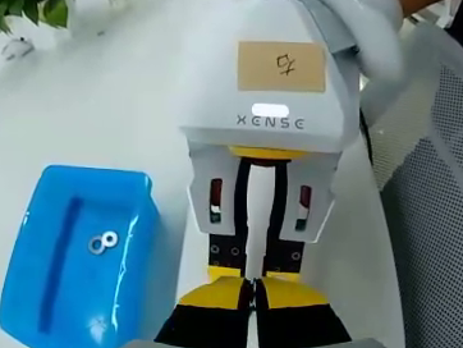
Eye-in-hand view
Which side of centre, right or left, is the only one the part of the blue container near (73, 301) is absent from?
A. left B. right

B

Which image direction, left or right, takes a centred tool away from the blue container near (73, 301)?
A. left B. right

B

